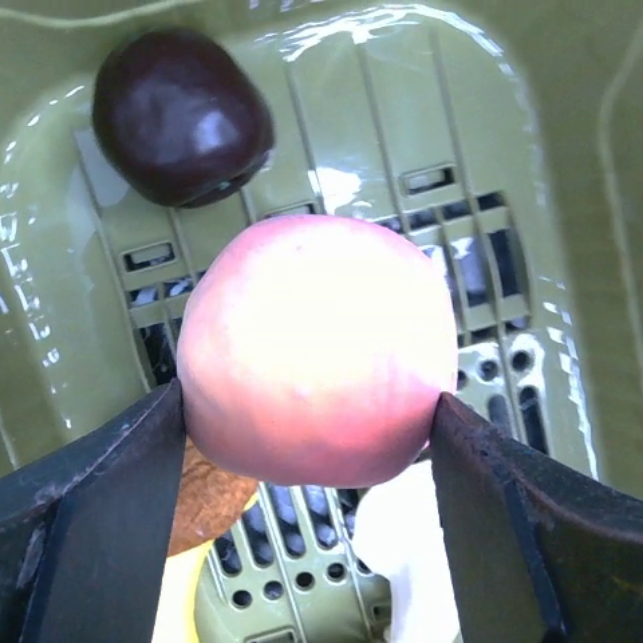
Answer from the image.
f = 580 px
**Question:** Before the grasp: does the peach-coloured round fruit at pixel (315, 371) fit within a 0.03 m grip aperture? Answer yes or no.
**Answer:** No

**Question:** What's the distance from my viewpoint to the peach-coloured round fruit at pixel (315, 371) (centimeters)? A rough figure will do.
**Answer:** 12 cm

